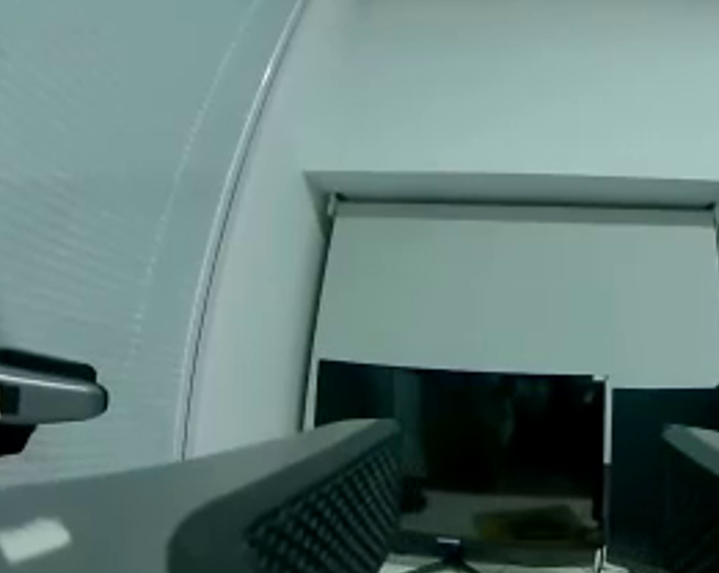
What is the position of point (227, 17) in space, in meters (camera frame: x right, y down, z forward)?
(-0.366, -0.627, 0.948)

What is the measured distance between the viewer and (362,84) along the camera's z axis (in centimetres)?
132.8

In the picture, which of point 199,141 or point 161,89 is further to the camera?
point 199,141

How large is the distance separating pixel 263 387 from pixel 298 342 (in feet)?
0.678

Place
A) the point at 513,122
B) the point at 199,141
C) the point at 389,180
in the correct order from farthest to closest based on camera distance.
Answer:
the point at 389,180 → the point at 513,122 → the point at 199,141

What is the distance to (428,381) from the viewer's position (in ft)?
2.772

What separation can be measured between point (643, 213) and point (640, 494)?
0.845m

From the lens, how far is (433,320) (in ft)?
3.937

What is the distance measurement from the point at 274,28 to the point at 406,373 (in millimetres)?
995

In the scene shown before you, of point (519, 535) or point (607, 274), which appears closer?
point (519, 535)

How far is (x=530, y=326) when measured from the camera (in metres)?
1.092

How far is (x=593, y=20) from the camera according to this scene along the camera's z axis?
1.079 m

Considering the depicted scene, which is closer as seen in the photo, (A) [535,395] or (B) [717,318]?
(A) [535,395]

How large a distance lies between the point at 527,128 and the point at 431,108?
1.015 feet

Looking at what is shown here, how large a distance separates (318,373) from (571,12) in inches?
54.55

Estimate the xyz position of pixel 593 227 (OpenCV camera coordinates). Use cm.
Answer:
(67.3, -16.7, 107.3)

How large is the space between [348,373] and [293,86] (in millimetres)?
834

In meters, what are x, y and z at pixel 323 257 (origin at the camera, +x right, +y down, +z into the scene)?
(-0.124, -0.098, 1.499)

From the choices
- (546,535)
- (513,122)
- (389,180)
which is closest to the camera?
(546,535)

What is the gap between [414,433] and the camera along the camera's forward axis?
33.21 inches

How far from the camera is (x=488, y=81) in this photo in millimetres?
1157

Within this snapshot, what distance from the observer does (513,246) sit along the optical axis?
115.5cm

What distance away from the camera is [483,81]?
3.820 ft
